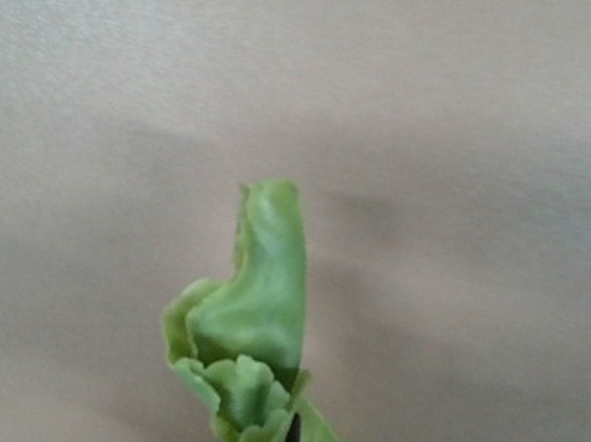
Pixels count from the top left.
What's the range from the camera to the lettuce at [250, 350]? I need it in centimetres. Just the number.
13.7
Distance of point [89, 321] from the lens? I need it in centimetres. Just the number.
21.2
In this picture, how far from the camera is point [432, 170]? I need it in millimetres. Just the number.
202
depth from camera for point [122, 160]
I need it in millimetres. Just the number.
203
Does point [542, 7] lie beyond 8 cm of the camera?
Yes.
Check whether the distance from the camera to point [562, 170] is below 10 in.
Yes.
